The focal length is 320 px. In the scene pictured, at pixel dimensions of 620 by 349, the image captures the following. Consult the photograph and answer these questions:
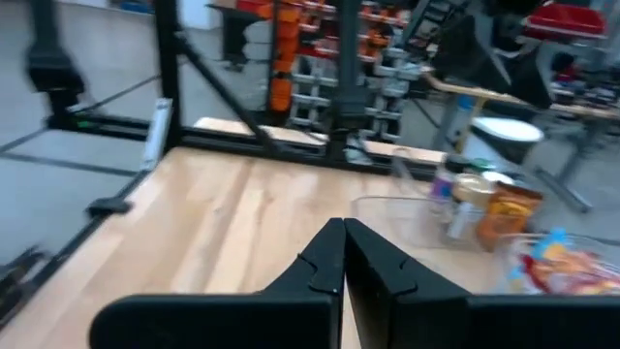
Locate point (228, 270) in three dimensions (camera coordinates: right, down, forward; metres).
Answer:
(-0.114, 0.130, 0.423)

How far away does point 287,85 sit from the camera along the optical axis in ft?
8.56

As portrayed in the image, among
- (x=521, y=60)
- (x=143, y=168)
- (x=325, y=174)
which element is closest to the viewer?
(x=521, y=60)

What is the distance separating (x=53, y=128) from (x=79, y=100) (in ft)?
0.27

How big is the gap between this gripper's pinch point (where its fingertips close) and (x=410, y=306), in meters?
0.06

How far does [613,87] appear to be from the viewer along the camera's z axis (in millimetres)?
2276

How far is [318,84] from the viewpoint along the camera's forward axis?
88.73 inches

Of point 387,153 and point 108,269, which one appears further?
point 387,153

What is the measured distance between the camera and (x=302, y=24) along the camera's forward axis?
2.25 metres

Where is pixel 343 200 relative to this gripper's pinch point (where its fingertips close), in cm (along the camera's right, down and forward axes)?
(5.1, 3.0, 50.0)

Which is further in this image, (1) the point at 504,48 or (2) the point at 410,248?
(2) the point at 410,248

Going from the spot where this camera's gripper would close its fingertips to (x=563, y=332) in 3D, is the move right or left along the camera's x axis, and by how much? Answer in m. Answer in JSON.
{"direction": "right", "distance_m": 0.018}

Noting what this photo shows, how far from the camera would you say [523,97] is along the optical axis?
0.29m

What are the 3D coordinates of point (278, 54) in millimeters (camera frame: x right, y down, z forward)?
(-269, -977, 2516)

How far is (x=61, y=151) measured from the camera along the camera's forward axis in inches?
83.14

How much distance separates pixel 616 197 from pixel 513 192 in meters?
3.21

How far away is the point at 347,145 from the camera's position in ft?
2.37

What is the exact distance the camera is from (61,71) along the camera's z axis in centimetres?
60.9

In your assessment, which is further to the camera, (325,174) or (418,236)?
(325,174)

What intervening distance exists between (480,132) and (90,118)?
6.989ft

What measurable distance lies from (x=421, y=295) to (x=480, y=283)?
494mm

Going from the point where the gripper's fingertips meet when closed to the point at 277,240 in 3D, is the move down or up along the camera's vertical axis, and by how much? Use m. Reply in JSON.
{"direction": "down", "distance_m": 0.084}

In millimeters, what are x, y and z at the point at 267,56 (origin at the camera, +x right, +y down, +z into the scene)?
(-360, -973, 2546)

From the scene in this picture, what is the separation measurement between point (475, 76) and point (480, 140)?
6.711 feet

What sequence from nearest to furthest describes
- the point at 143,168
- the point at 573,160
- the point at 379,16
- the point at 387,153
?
the point at 143,168 → the point at 387,153 → the point at 379,16 → the point at 573,160

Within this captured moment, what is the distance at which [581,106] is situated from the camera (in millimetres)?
2139

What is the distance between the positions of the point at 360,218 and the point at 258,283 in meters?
0.23
